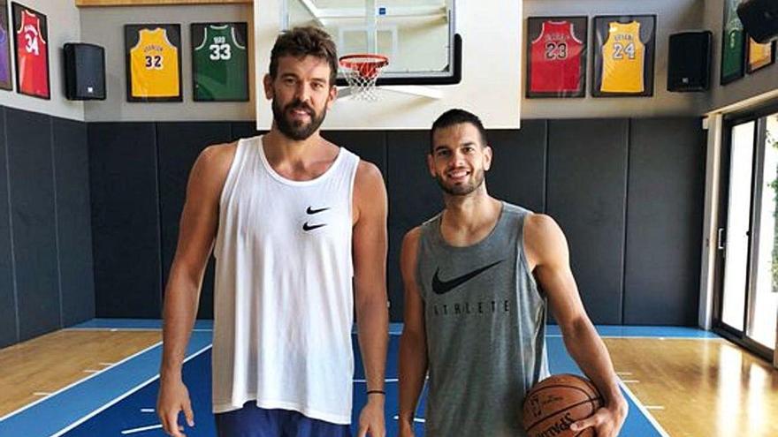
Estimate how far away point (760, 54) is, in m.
4.885
